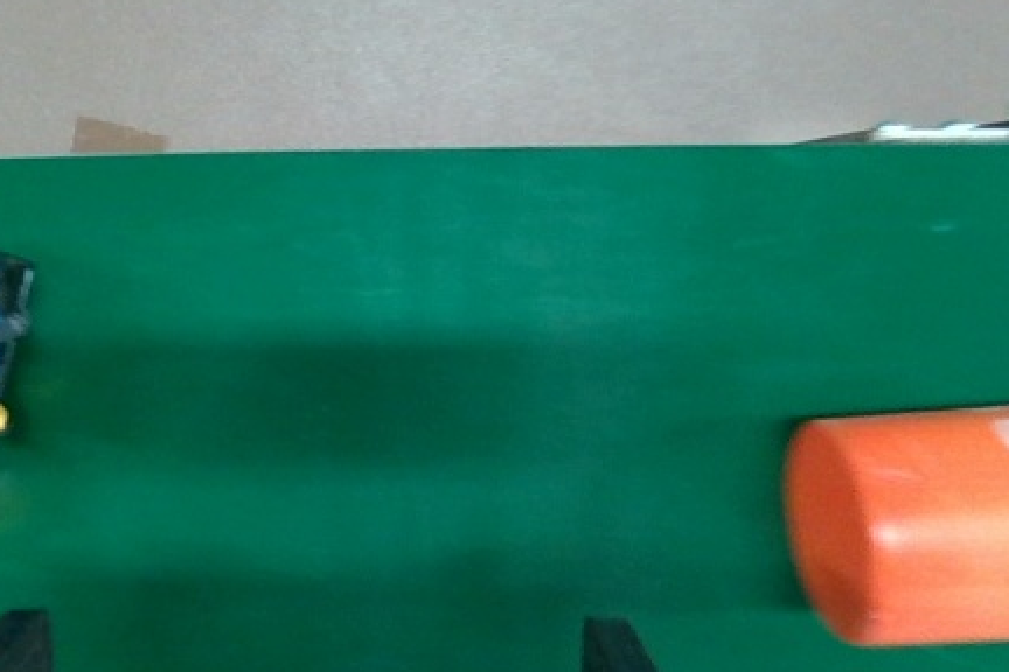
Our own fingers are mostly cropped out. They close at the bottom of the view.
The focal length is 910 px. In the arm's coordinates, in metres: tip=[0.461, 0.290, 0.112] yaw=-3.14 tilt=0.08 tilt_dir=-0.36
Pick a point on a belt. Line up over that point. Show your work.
Belt: at (379, 472)
Going straight down, the gripper lands at: (351, 546)
Offset right in the image ≈ 0.007 m
Offset up in the image ≈ 0.018 m
Image right, in the arm's axes = (cos(yaw), sin(yaw)) = (cos(-3.14), sin(-3.14)) = (-1.000, -0.002)
Image up, in the arm's axes = (-sin(yaw), cos(yaw)) = (0.002, -1.000)
Move = offset right × image right + offset up × image up = 0.007 × (-1.000, -0.002) + 0.018 × (0.002, -1.000) = (-0.007, -0.018) m
New position = tip + move = (0.461, 0.290) + (-0.007, -0.018) = (0.454, 0.272) m
Distance to move = √((-0.007)² + (-0.018)²) = 0.019 m
Lined up before moving (within 0.02 m)? 0.019 < 0.02, so yes
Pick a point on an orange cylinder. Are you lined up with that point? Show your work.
Orange cylinder: at (963, 530)
Going straight down, the gripper lands at: (351, 546)
Offset right in the image ≈ 0.123 m
Offset up in the image ≈ 0.014 m
Image right, in the arm's axes = (cos(yaw), sin(yaw)) = (cos(-3.14), sin(-3.14)) = (-1.000, -0.002)
Image up, in the arm's axes = (-sin(yaw), cos(yaw)) = (0.002, -1.000)
Move = offset right × image right + offset up × image up = 0.123 × (-1.000, -0.002) + 0.014 × (0.002, -1.000) = (-0.123, -0.014) m
New position = tip + move = (0.461, 0.290) + (-0.123, -0.014) = (0.338, 0.276) m
Distance to move = √((-0.123)² + (-0.014)²) = 0.124 m
Lined up (within 0.02 m)? 0.124 ≥ 0.02, so no
